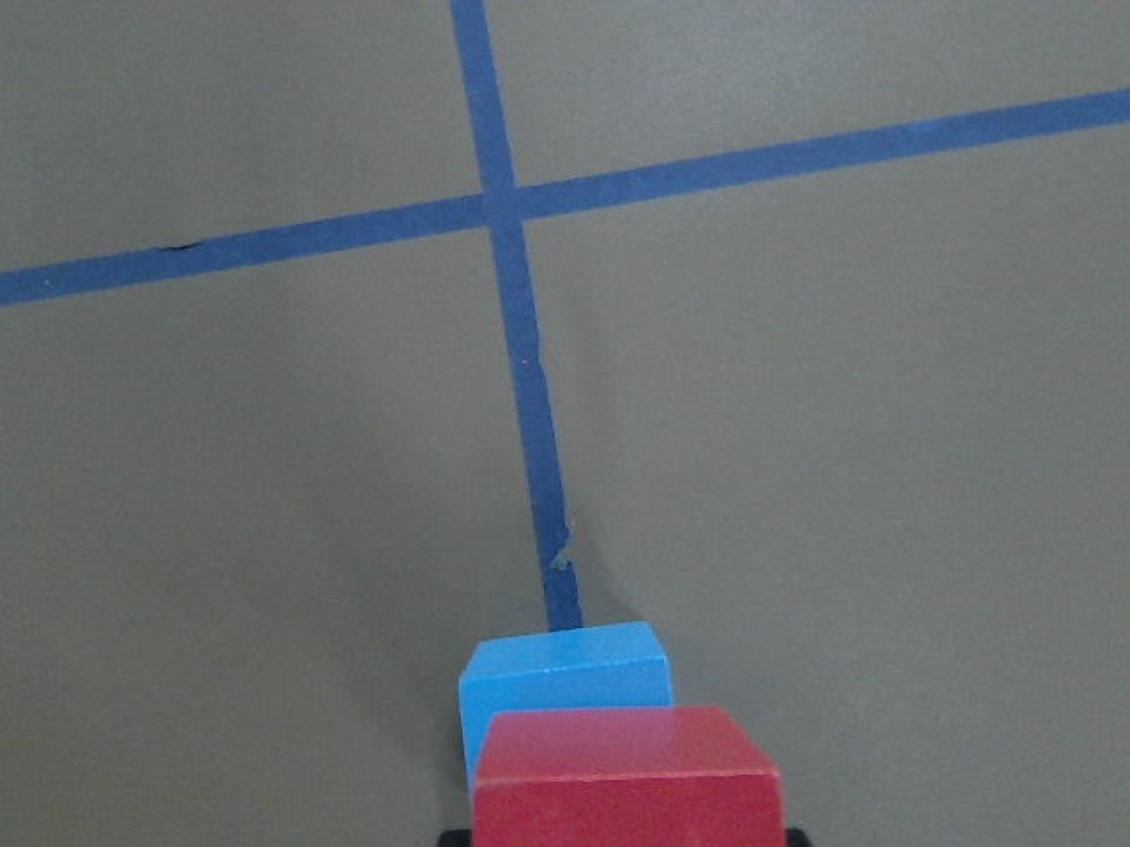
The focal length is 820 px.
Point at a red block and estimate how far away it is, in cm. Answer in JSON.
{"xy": [664, 775], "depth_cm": 14.0}
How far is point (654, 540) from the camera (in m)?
0.24
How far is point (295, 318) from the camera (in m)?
0.24
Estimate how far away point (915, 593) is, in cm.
23.5
